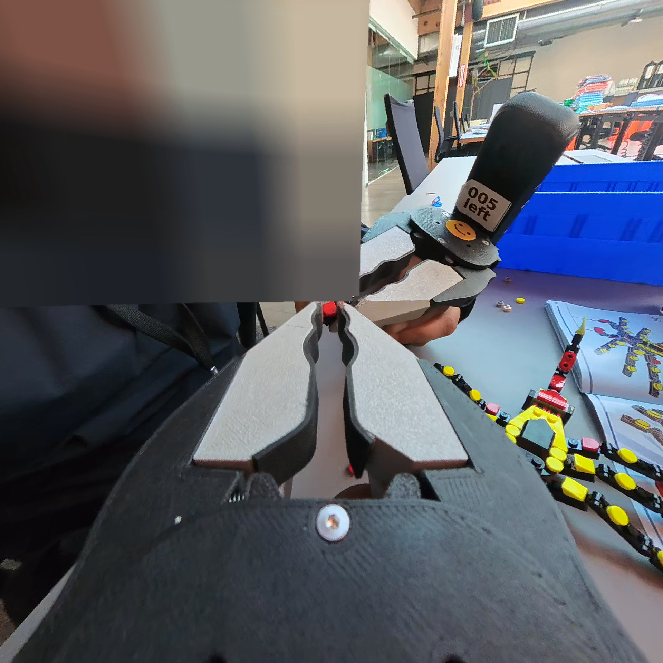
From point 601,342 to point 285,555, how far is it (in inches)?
12.52

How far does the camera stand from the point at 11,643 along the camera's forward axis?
135 millimetres

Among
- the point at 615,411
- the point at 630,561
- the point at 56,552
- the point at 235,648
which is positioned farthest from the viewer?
the point at 56,552

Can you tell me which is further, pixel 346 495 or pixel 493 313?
pixel 493 313

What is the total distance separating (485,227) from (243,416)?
0.771 feet

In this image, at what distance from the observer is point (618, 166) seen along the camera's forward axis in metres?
0.421

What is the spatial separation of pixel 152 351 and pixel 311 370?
26.8 centimetres

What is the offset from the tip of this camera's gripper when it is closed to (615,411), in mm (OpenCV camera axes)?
(199, 70, 42)

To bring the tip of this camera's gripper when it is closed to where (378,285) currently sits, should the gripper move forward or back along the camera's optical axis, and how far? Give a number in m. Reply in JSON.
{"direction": "forward", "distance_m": 0.051}

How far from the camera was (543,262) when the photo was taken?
372 mm

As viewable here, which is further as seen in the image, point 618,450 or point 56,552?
point 56,552

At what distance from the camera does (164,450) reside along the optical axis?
6.6 cm

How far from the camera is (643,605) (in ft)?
0.410

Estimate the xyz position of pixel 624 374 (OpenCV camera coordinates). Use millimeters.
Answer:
(227, 33, 215)

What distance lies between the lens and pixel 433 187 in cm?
95.2

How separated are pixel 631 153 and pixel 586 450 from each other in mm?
5673

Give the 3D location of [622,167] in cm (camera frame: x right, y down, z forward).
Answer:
(43.9, -24.7, 41.9)

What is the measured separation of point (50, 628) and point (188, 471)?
0.026 meters

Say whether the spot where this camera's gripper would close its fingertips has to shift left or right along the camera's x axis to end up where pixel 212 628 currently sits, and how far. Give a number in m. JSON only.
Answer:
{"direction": "left", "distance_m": 0.016}

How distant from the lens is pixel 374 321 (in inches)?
6.35

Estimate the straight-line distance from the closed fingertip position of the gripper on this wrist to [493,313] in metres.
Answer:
0.248

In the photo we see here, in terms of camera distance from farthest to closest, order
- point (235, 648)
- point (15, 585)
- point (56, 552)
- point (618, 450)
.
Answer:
point (15, 585) > point (56, 552) > point (618, 450) > point (235, 648)

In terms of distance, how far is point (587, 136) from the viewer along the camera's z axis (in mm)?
4641

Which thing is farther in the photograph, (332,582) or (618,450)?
(618,450)

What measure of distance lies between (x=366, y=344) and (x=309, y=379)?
27 millimetres

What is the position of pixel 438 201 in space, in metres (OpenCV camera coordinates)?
(0.274, -0.334, 0.715)

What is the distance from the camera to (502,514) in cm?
5.5
